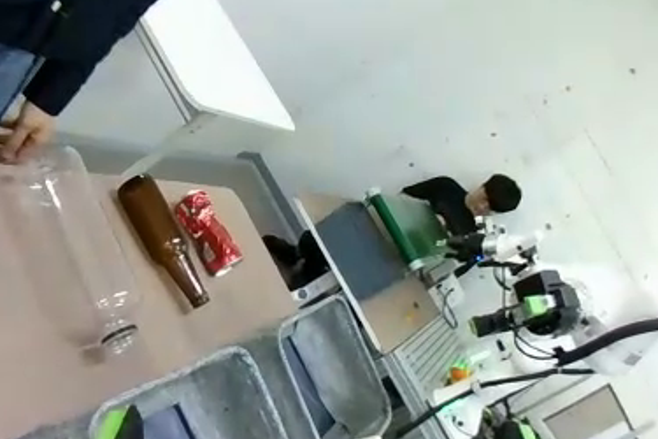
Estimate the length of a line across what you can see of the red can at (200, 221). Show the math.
Actual size ≈ 12.6 cm
Endpoints: (186, 196), (228, 269)
Size in pixels = √((228 − 186)² + (269 − 196)²) = 84 px
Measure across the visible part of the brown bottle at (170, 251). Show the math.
Actual size ≈ 19.4 cm
Endpoints: (129, 179), (201, 304)
Size in pixels = √((201 − 129)² + (304 − 179)²) = 144 px
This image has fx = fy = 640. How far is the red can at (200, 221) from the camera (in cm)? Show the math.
Distance = focal length × actual size / size in pixels = 640 × 12.6 / 84 = 96.0 cm
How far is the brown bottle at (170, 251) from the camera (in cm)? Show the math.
Distance = focal length × actual size / size in pixels = 640 × 19.4 / 144 = 86.2 cm
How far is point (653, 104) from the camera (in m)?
2.757
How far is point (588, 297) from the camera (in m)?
0.871
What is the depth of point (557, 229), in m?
3.022
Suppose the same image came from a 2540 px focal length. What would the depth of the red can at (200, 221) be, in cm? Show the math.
Distance = focal length × actual size / size in pixels = 2540 × 12.6 / 84 = 381.0 cm
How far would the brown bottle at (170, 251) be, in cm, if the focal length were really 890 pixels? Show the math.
Distance = focal length × actual size / size in pixels = 890 × 19.4 / 144 = 119.9 cm
